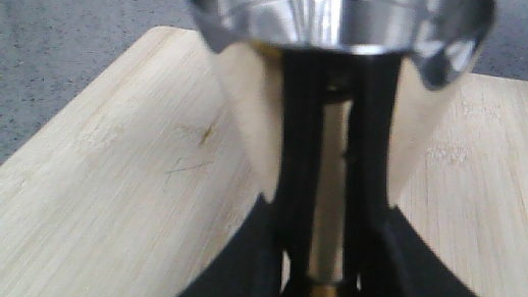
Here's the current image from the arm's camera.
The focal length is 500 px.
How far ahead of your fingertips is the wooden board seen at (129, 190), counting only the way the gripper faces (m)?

Around 0.082 m to go.

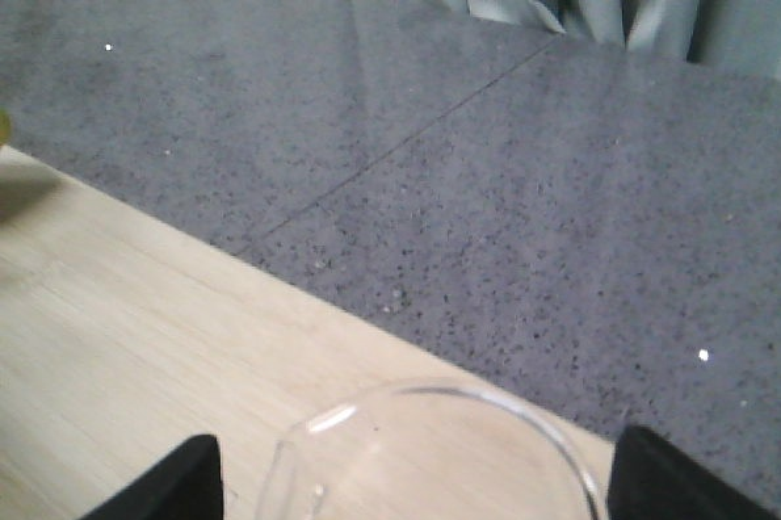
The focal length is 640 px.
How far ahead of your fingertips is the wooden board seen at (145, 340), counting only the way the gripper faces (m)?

Around 0.087 m to go.

